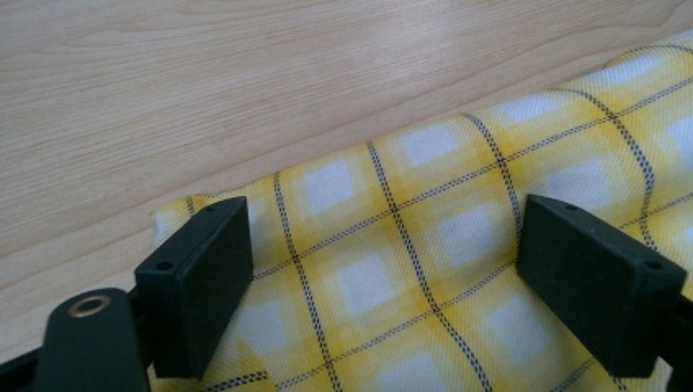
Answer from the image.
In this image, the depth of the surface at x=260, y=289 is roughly nine centimetres.
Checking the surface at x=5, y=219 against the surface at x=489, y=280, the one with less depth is the surface at x=489, y=280.
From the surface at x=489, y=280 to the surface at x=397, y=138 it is four centimetres.
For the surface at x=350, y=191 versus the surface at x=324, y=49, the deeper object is the surface at x=324, y=49.
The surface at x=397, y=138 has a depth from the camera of ten centimetres.
